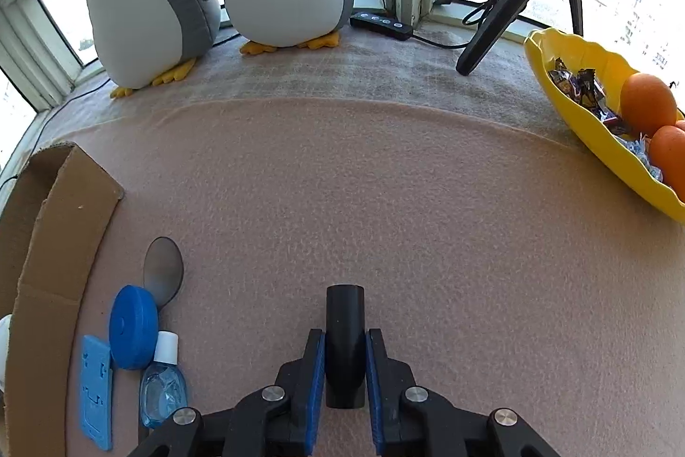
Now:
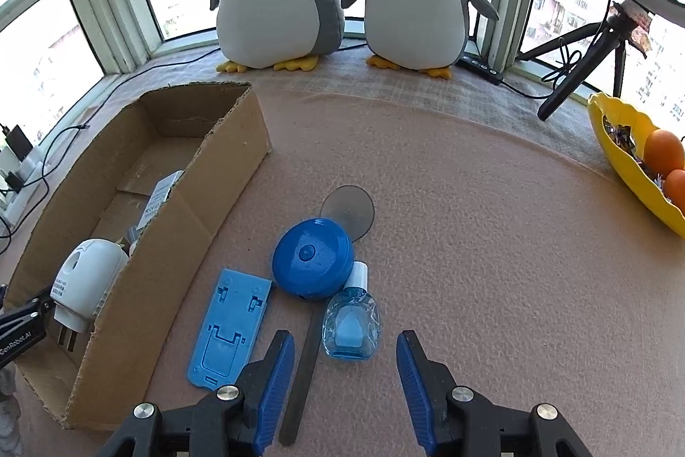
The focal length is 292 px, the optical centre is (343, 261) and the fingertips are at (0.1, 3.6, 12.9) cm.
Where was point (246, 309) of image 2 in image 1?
[99, 375]
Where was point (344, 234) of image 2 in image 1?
[150, 301]
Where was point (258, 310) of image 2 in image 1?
[105, 376]
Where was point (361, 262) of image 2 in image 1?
[167, 330]
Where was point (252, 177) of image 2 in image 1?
[104, 233]
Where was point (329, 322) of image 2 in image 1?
[142, 395]
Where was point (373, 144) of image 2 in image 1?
[209, 166]
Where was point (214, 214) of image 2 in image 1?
[71, 284]
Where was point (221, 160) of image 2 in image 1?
[58, 238]
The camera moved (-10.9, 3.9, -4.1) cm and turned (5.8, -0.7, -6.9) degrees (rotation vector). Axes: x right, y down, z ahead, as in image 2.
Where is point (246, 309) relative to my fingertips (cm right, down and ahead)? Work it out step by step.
In image 1: (99, 375)
Lens distortion: too large to triangulate
Estimated depth ≈ 16.5 cm
Right of the camera ≈ -5.8 cm
Down from the camera ≈ 2.9 cm
From the fingertips = (right, down, depth) - fingertips = (-5.8, 2.9, 16.5) - (0.1, 3.6, 12.9) = (-5.9, -0.7, 3.6) cm
Would closing now pinch that exact spot? no
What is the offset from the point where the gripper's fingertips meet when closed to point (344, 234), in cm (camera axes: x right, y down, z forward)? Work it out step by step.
In image 1: (150, 301)
Lens distortion: too large to triangulate
Estimated depth ≈ 16.6 cm
Right of the camera = (x - centre x) × depth / focal length = (344 - 343) × 16.6 / 292 = 0.1 cm
Down from the camera = (y - centre y) × depth / focal length = (234 - 261) × 16.6 / 292 = -1.5 cm
From the fingertips = (right, down, depth) - fingertips = (0.1, -1.5, 16.6) - (0.1, 3.6, 12.9) = (0.0, -5.1, 3.7) cm
Would closing now pinch that exact spot? no
